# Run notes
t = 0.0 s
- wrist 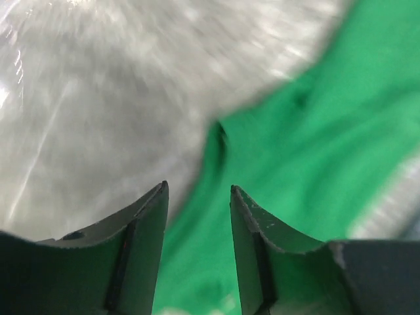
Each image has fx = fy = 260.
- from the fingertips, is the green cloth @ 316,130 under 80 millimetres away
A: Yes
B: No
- B
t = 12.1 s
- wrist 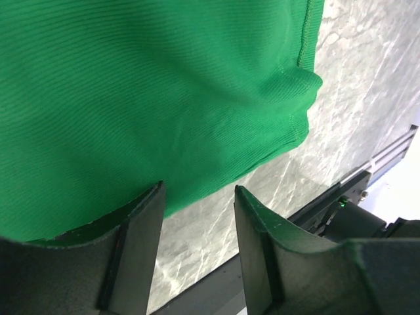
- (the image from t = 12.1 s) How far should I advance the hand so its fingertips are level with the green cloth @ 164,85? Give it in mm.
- 23 millimetres
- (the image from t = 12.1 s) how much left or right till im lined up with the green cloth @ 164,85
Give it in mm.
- 16 millimetres to the left
